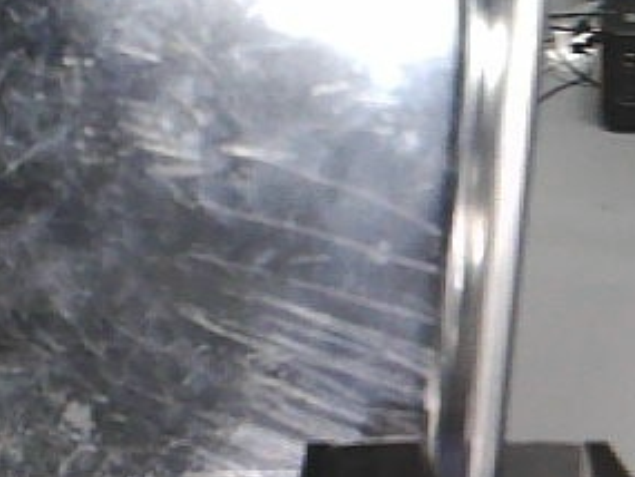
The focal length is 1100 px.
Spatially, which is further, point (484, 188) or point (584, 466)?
point (484, 188)

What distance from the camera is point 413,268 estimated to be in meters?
0.181

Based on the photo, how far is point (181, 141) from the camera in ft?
0.584

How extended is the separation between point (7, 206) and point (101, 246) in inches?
1.05

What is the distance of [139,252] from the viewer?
17.0 centimetres

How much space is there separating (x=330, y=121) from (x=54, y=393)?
60mm

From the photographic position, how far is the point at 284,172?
0.570 ft

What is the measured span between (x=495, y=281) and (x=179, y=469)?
0.063m

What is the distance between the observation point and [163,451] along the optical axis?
17.1 cm

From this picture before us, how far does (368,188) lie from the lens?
0.171 meters

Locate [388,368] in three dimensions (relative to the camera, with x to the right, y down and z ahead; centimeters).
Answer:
(1.2, 2.2, 18.1)

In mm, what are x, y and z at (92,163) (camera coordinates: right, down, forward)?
(-35, -12, 179)

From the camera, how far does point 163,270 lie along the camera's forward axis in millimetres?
172

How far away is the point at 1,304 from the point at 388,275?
6.2cm

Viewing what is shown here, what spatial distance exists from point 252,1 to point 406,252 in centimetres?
4.7

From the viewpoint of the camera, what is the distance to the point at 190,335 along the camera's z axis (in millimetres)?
171

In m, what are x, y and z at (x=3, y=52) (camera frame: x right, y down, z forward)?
(-0.052, -0.031, 0.191)

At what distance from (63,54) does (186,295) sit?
0.046 meters

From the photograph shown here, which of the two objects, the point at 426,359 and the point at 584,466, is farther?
the point at 426,359

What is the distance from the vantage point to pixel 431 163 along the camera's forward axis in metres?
0.179
